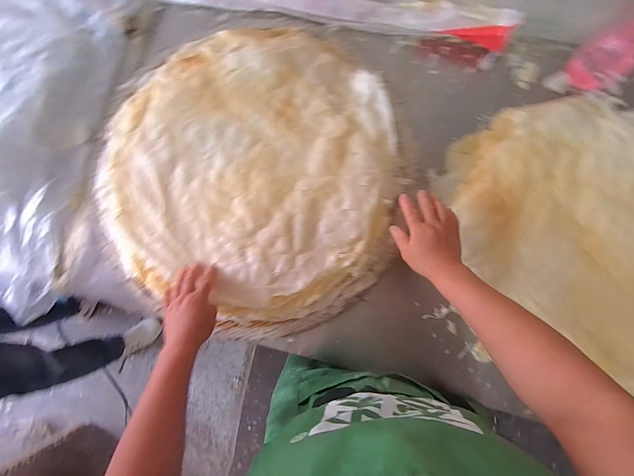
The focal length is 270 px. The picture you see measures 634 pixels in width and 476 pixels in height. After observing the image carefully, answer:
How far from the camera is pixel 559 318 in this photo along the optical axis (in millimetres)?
537

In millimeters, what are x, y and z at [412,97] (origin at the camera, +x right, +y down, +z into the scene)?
(217, -318, 620)

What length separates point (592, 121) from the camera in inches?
22.63

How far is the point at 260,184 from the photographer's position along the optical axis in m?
0.54

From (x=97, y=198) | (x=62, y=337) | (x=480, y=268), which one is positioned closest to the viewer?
(x=480, y=268)

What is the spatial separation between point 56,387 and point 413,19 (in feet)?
6.99

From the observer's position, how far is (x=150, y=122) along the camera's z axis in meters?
0.57

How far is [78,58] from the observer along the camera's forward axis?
64.3 cm

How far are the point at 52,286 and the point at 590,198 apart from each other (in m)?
1.18

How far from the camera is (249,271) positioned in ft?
1.75

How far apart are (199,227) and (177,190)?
86 mm

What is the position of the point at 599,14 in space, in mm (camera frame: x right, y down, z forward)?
(539, -426, 521)

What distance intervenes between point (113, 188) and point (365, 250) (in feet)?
1.74

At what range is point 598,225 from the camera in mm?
547

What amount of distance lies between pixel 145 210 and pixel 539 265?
0.81 m

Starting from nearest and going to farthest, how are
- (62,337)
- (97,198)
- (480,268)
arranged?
(480,268), (97,198), (62,337)

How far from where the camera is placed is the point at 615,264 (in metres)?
0.54

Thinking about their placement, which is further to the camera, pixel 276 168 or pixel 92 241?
pixel 92 241

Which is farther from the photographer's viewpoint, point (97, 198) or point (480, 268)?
point (97, 198)

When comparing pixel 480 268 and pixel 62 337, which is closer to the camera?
pixel 480 268

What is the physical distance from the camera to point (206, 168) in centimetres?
54.7

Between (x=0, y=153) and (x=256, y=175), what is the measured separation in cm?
57.5

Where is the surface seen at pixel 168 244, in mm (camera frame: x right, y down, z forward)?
(-299, 14, 549)
